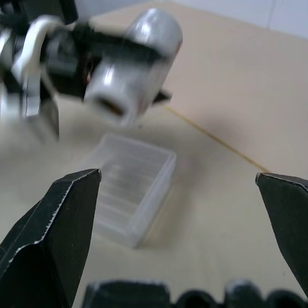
Q: Does the jar located at (155, 31) lie beyond 50cm of the camera? Write 1 for yes and 0 for no.
A: 0
Q: Which is further into the scene, the box located at (134, 189) or the spot at (128, 98)?
A: Between the spot at (128, 98) and the box located at (134, 189), the one that lies farther from the camera is the box located at (134, 189).
Q: In this photo, does the spot at (18, 75) lie less than 10cm from the point the shot was taken from? Write 1 for yes and 0 for no.
A: 0
Q: Is the spot at (271, 16) nearer than 100cm to the camera or not? Write 1 for yes and 0 for no.
A: 1
